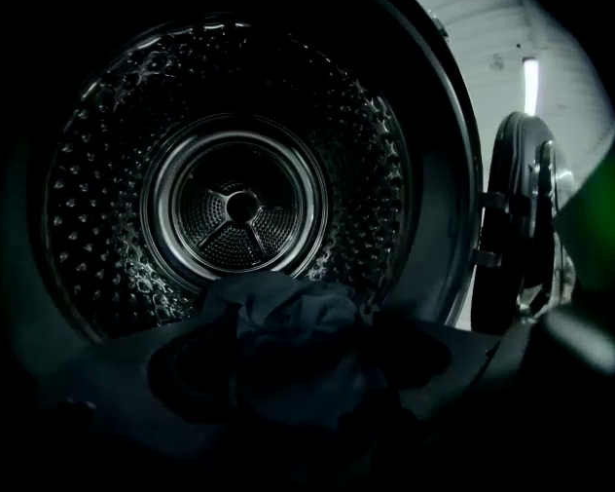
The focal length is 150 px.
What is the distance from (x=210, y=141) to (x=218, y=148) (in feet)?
0.102

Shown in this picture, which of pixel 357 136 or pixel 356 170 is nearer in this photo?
pixel 357 136

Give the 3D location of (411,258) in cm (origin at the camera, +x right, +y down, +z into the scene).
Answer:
(14.5, 1.8, 18.1)

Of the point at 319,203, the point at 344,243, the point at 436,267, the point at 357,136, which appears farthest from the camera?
the point at 319,203

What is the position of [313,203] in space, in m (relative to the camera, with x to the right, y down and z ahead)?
(0.022, -0.150, 0.500)

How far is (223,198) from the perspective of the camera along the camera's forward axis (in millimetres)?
393

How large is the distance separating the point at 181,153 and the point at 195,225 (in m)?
0.214

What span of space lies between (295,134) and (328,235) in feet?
1.180

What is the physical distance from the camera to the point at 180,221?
13.71 inches

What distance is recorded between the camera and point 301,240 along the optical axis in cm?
51.4

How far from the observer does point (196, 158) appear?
0.326 metres

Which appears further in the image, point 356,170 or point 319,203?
point 319,203

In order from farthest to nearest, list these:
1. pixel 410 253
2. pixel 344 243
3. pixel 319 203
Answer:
pixel 319 203
pixel 344 243
pixel 410 253

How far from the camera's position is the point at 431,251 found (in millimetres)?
153

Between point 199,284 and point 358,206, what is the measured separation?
20.61 inches

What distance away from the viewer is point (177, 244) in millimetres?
346

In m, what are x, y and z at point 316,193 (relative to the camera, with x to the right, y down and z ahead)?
(0.032, -0.183, 0.492)

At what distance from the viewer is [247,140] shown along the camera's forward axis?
0.376m

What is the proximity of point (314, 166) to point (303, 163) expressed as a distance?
4.1cm

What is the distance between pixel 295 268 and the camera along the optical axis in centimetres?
51.1

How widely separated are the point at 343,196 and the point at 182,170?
0.492 metres

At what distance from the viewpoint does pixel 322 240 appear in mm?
524

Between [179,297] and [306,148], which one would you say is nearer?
[179,297]
